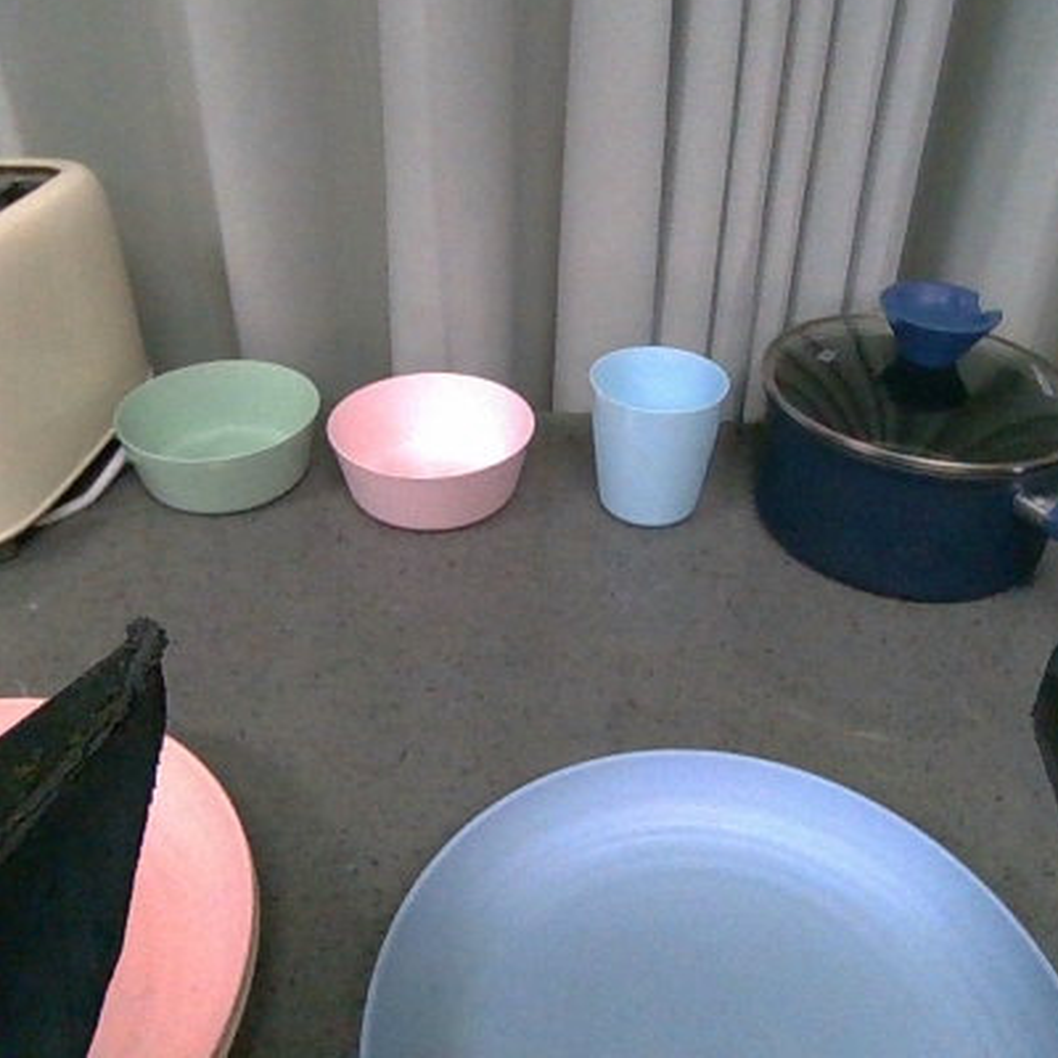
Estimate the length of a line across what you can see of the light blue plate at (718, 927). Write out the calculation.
Physical size ≈ 20.6 cm
Edge pixels: (403, 903), (1001, 903)
Apparent size = 1001 - 403 = 598 px
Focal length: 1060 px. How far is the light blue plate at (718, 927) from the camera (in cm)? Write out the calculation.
Distance from the camera = focal length * physical size / apparent size = 1060 * 20.6 / 598 = 36.5 cm
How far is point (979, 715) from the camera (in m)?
0.47
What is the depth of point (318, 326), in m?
0.70
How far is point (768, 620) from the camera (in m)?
0.53
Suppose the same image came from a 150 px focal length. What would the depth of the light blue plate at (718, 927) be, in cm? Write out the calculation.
Distance from the camera = focal length * physical size / apparent size = 150 * 20.6 / 598 = 5.2 cm
